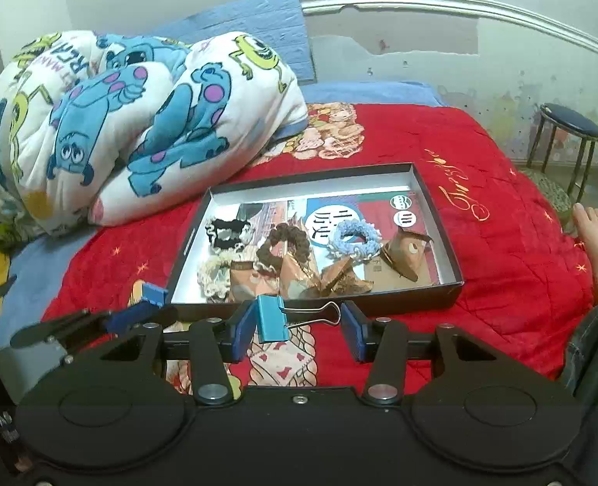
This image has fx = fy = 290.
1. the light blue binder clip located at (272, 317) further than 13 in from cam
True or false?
false
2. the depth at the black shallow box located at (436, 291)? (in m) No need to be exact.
0.25 m
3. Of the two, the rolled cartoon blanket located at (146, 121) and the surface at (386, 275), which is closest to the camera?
the surface at (386, 275)
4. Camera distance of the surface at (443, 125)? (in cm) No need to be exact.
55 cm
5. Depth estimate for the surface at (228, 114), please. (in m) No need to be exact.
0.43 m
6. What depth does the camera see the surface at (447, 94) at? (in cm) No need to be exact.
100 cm
